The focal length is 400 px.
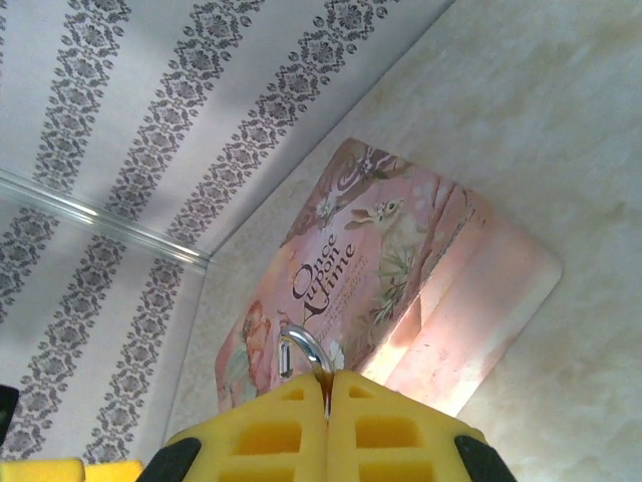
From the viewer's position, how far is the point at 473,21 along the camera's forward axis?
1.295 ft

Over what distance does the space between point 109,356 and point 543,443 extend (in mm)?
766

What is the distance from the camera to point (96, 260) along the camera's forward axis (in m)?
0.815

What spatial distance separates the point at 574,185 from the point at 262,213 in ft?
1.773

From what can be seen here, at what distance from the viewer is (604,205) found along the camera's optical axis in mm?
218

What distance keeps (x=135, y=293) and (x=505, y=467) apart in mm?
886

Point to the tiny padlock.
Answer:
(302, 346)

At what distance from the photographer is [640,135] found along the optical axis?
21.7cm

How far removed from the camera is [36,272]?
740 millimetres

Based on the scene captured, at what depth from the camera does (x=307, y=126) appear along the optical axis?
0.646m

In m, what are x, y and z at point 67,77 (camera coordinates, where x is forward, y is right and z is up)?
(0.598, -0.389, 0.256)

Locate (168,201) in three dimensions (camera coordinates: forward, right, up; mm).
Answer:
(810, -315, 90)

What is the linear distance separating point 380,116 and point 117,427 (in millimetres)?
692

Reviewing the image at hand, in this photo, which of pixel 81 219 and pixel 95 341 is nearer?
pixel 95 341

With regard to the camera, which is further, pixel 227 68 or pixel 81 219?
pixel 81 219

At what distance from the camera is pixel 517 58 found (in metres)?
0.323

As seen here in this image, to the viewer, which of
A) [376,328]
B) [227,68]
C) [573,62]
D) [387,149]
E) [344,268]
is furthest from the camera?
[227,68]

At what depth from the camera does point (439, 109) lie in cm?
38.5
